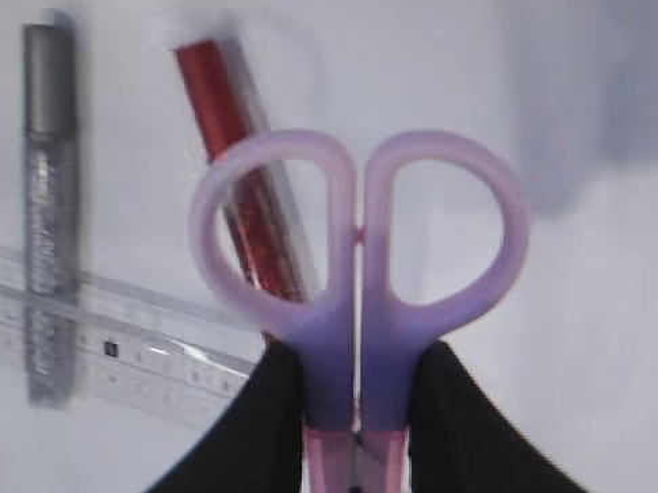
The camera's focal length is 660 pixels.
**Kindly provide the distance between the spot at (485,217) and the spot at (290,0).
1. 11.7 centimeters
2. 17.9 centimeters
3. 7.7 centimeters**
3. 7.7 centimeters

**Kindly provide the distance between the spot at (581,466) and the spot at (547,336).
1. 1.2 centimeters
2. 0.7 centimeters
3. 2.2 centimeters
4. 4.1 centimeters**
4. 4.1 centimeters

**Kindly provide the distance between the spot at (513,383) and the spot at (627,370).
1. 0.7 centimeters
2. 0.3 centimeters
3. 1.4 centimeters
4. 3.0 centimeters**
4. 3.0 centimeters

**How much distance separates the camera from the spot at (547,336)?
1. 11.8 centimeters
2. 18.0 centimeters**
2. 18.0 centimeters

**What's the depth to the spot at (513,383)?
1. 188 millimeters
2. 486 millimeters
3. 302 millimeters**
1. 188 millimeters

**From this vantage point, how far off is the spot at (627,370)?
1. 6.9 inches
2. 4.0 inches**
1. 6.9 inches

